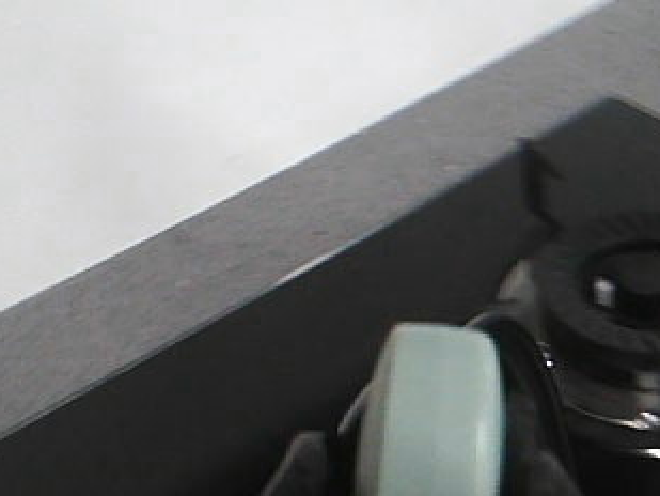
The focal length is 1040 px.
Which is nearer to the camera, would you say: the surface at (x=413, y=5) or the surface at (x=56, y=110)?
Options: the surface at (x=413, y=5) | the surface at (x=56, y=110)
the surface at (x=56, y=110)
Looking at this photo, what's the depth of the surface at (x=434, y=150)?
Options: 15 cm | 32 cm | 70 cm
70 cm
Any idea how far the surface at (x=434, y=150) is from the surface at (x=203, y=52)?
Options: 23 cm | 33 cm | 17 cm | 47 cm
17 cm
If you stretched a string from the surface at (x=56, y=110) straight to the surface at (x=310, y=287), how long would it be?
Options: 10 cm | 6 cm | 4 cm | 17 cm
17 cm
